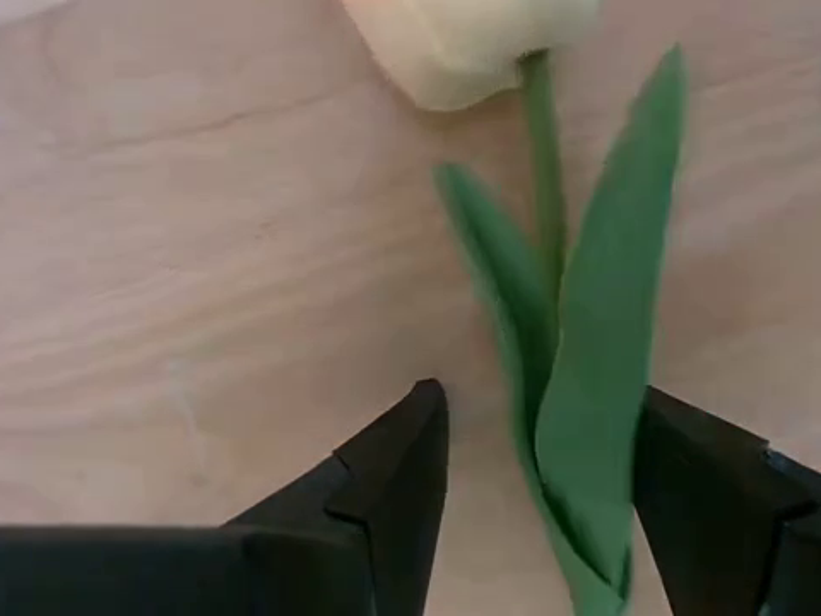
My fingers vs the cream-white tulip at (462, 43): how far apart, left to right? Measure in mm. Left 12mm
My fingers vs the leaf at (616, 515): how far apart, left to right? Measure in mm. Right 17mm
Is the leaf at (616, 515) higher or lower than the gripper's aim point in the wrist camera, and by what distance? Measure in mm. Down 17mm
